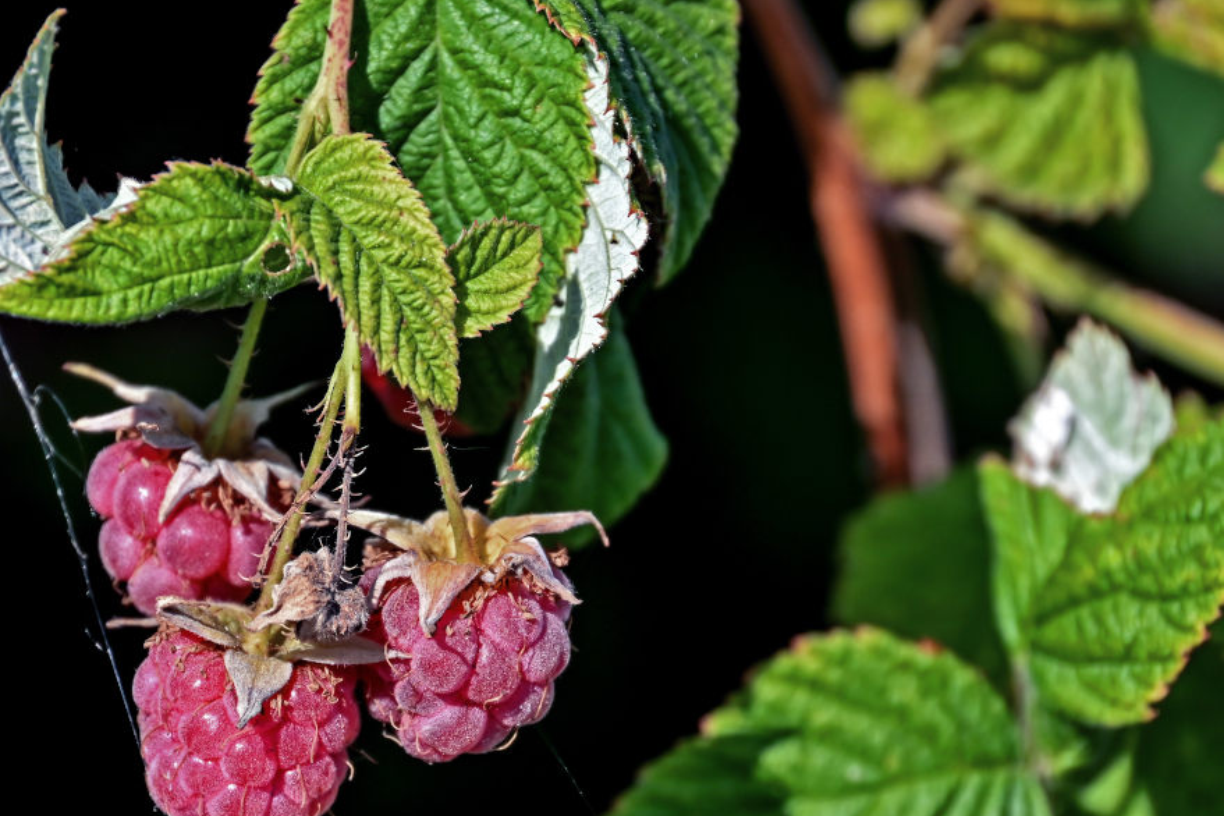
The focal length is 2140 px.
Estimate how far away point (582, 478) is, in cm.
20.2
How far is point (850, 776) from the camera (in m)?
0.219
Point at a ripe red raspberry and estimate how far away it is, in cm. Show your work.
Location: (465, 627)
Edges: (442, 759), (486, 518)
Apparent size = sqrt((486 - 442)^2 + (759 - 518)^2) = 245 px
Actual size ≈ 2.0 cm
Distance from the camera = focal length * actual size / apparent size = 2140 * 2.0 / 245 = 17.5 cm
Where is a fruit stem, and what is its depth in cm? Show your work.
Location: (308, 482)
Edges: (263, 609), (346, 355)
Apparent size = sqrt((346 - 263)^2 + (609 - 355)^2) = 267 px
Actual size ≈ 2.1 cm
Distance from the camera = focal length * actual size / apparent size = 2140 * 2.1 / 267 = 16.8 cm
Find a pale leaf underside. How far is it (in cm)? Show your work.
Location: (584, 284)
Edges: (495, 500), (603, 61)
Apparent size = sqrt((603 - 495)^2 + (500 - 61)^2) = 452 px
Actual size ≈ 3.6 cm
Distance from the camera = focal length * actual size / apparent size = 2140 * 3.6 / 452 = 17.0 cm
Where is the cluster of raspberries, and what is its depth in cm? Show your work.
Location: (318, 694)
Edges: (105, 567), (547, 708)
Apparent size = sqrt((547 - 105)^2 + (708 - 567)^2) = 464 px
Actual size ≈ 3.8 cm
Distance from the camera = focal length * actual size / apparent size = 2140 * 3.8 / 464 = 17.5 cm
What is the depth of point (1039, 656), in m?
0.221
